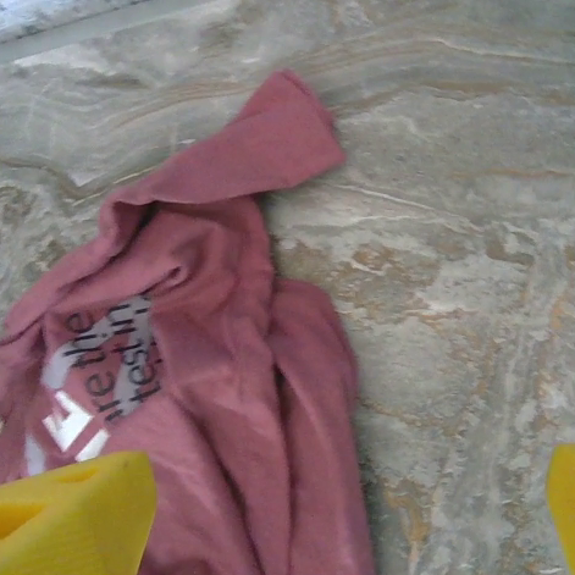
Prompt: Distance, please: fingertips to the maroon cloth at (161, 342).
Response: 0.176 m

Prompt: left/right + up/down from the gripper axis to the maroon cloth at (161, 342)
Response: left: 0.094 m, then down: 0.055 m

